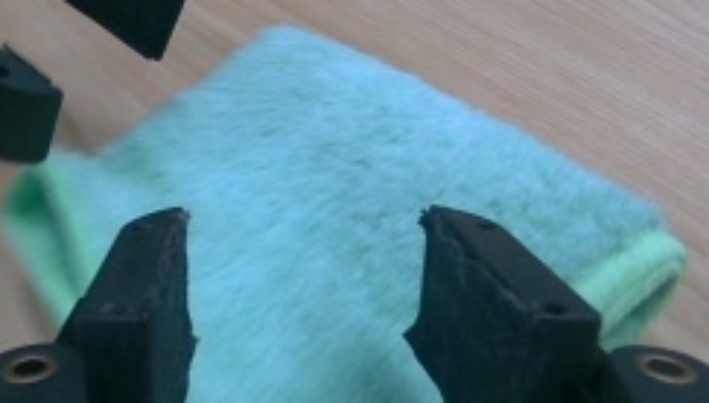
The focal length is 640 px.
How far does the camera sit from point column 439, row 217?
10.2 centimetres

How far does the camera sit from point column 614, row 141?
20.1 centimetres

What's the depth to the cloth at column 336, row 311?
13.0 centimetres

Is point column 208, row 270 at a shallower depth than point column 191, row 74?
yes

